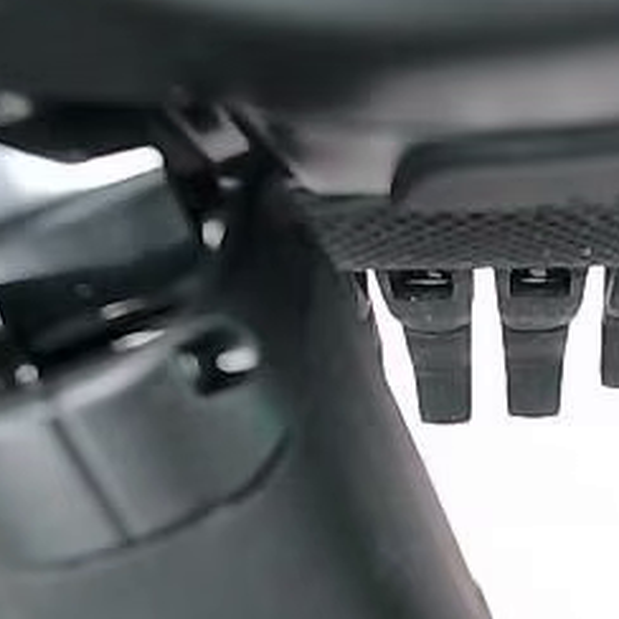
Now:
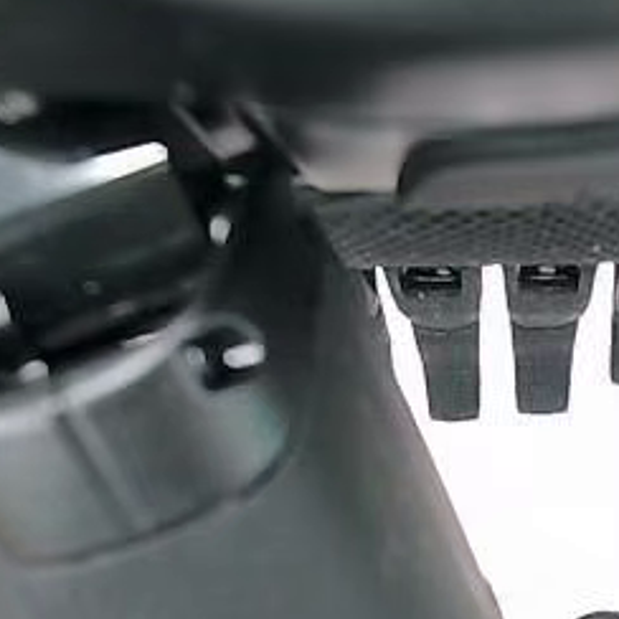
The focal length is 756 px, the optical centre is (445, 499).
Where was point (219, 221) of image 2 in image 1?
on the gripper
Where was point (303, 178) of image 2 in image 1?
on the gripper
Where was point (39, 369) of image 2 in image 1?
on the gripper
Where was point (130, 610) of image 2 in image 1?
on the gripper
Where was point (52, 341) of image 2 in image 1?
on the gripper
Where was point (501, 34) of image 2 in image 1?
on the gripper
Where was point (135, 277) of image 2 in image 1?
on the gripper
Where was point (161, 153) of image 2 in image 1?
on the gripper
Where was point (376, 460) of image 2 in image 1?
on the gripper
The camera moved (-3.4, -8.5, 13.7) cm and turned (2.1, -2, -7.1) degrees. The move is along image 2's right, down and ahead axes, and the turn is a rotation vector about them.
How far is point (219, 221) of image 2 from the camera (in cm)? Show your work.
Same point in image 1: it moves with the camera, so can't triangulate
Depth: about 5.6 cm
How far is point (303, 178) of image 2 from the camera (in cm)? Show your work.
Same point in image 1: it moves with the camera, so can't triangulate
Depth: about 6.2 cm
